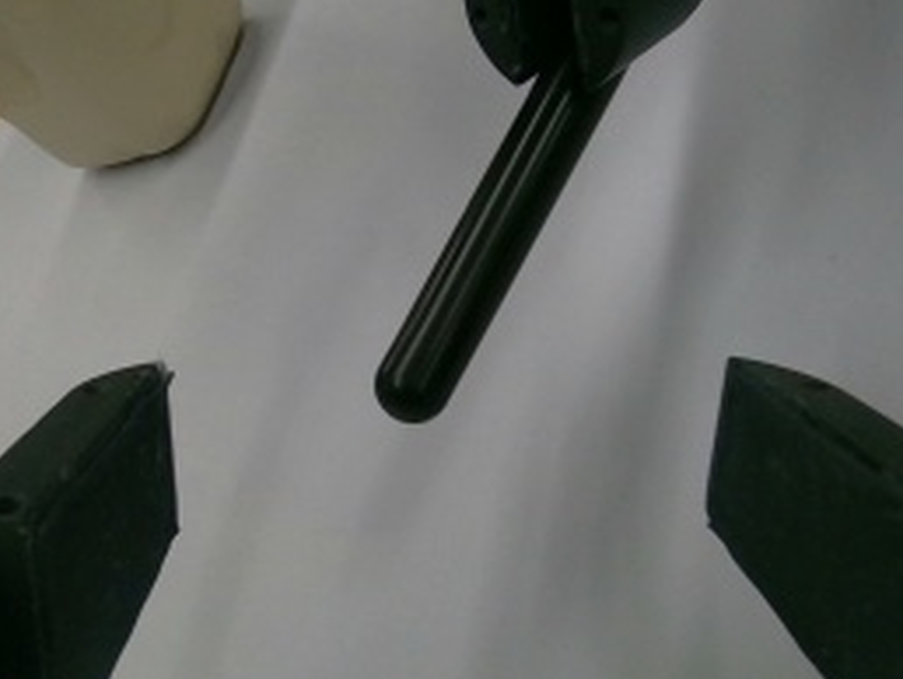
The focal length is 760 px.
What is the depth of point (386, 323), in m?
0.192
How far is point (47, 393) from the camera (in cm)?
26.4
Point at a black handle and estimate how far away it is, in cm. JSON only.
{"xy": [516, 197], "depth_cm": 11.5}
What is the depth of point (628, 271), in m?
0.162
